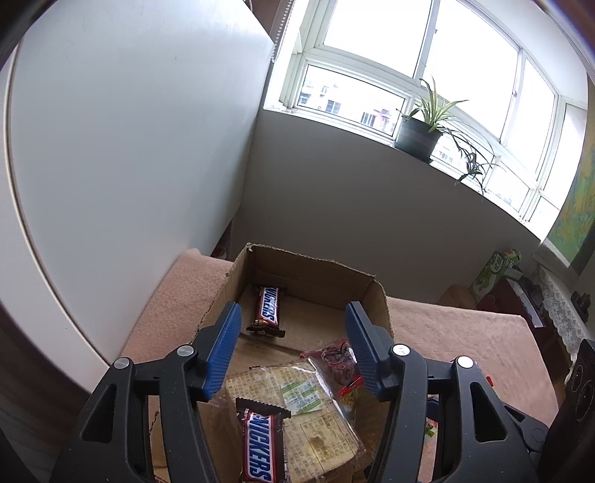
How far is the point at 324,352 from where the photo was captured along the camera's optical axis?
0.647ft

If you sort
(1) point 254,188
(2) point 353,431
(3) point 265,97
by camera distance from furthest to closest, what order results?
1. (1) point 254,188
2. (3) point 265,97
3. (2) point 353,431

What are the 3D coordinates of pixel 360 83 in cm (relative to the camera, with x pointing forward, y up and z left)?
(107.5, 97.8, -40.2)

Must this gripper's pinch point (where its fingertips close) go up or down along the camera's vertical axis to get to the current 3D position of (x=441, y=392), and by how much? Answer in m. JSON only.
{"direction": "down", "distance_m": 0.020}

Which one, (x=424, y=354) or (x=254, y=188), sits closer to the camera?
(x=424, y=354)

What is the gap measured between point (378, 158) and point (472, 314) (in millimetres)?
490

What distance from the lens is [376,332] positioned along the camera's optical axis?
3.44 inches

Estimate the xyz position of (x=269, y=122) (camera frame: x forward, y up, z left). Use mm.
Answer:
(571, 346, 68)

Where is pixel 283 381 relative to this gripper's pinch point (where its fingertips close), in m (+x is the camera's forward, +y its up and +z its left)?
(0.031, -0.074, 0.008)

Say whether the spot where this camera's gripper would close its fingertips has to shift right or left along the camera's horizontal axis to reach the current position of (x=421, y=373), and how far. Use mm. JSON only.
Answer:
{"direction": "right", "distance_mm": 43}

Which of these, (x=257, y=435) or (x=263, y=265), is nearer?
(x=257, y=435)

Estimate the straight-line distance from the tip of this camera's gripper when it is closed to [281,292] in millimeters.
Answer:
139

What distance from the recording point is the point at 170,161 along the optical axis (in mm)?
218

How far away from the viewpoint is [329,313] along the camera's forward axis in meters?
0.28

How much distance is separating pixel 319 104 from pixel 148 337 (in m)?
1.41

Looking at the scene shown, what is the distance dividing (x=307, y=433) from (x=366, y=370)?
103 millimetres

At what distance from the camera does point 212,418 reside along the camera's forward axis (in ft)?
0.46

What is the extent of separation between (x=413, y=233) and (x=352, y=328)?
756mm

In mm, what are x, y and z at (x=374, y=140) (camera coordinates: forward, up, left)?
(579, 304, -235)

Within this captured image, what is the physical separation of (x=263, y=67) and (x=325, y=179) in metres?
0.37

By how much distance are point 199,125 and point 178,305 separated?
0.764 ft

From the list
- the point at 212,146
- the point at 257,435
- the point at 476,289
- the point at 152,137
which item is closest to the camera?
the point at 257,435

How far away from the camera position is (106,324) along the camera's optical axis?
0.15 m

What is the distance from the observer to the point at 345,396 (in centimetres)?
16.3

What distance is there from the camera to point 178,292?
0.25 meters

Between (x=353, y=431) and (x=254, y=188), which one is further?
(x=254, y=188)

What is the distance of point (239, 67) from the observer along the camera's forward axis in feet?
0.98
